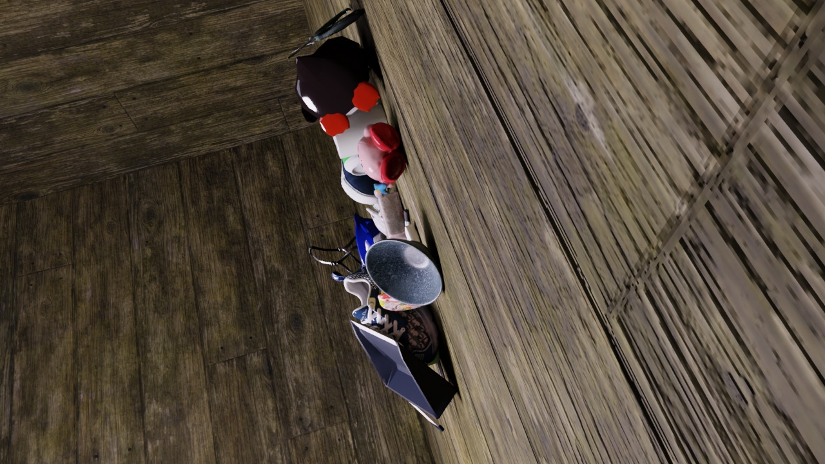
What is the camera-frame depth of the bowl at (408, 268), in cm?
96.4
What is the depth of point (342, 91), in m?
0.958
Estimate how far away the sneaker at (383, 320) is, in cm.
121.3
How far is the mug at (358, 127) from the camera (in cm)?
109.1
